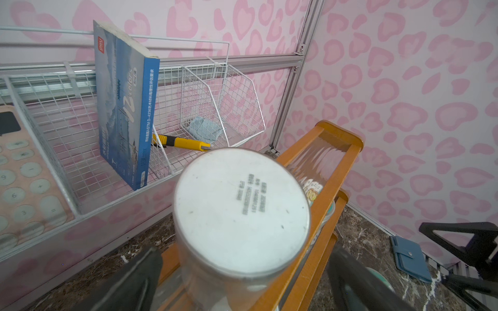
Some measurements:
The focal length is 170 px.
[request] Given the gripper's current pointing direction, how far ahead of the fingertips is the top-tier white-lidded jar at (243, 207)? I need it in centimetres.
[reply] 1.1 centimetres in the pointing direction.
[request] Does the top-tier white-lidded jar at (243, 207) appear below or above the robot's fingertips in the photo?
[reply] In the photo, the top-tier white-lidded jar at (243, 207) is above the robot's fingertips.
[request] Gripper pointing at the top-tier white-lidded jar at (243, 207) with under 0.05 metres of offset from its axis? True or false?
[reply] true
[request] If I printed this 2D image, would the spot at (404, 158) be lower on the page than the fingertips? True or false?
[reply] False.
